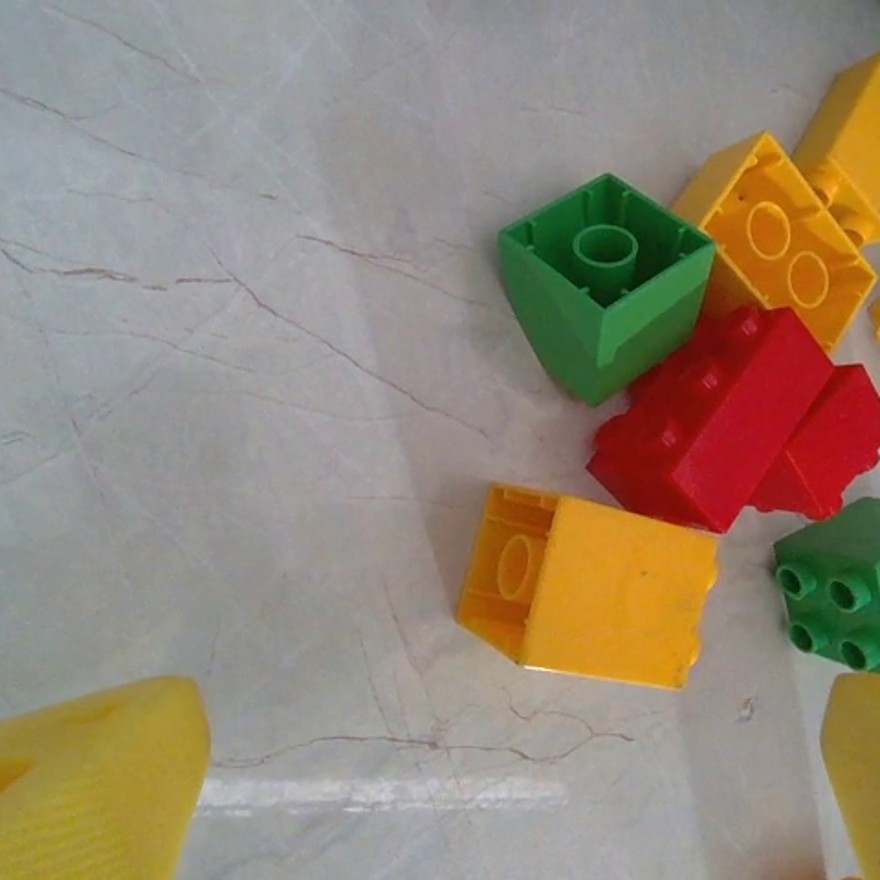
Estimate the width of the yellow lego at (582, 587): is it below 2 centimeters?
nope
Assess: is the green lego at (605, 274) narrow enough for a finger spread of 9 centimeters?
yep
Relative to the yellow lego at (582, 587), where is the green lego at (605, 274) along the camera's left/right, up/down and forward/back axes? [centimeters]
0.6 centimeters right / 6.0 centimeters up / 1.2 centimeters forward
